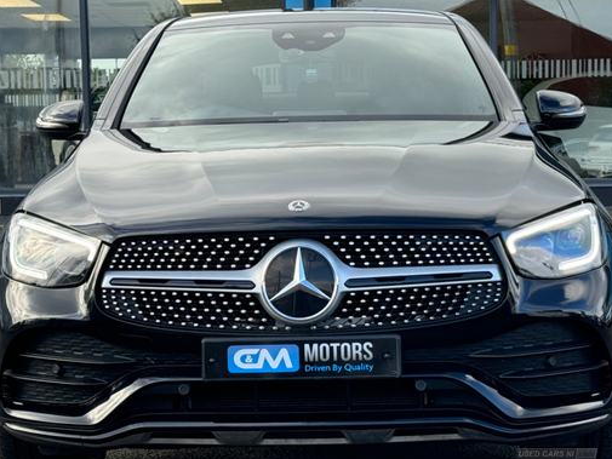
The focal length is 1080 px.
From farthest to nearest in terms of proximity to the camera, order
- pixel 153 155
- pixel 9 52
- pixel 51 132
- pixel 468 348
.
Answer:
pixel 9 52 > pixel 51 132 > pixel 153 155 > pixel 468 348

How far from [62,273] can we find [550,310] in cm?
129

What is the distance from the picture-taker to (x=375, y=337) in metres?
2.73

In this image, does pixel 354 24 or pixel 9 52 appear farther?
pixel 9 52

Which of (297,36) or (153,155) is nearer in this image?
(153,155)

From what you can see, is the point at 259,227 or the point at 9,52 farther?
the point at 9,52

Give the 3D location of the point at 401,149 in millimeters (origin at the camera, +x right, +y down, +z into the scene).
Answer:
(297, -248, 3366)

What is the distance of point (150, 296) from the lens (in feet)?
9.19

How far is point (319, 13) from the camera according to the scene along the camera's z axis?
15.5ft

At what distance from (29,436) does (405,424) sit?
1022 mm

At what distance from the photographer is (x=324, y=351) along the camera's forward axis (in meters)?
2.72

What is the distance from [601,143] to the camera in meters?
13.4

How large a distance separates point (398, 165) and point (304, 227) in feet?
1.70

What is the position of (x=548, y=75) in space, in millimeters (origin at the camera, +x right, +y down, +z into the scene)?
(3002, -1906, 13440)

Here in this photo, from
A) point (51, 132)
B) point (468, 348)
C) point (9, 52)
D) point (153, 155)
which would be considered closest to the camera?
point (468, 348)

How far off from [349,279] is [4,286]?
964 millimetres

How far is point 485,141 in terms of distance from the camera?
350 centimetres

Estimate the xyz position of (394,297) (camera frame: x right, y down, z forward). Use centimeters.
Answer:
(23, 17, 277)

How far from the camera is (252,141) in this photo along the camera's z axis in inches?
139

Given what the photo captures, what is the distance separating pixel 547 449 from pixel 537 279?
2.09ft

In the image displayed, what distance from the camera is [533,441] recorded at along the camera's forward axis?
2848 mm

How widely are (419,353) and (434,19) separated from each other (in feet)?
7.43

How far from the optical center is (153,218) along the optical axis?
2.89 metres
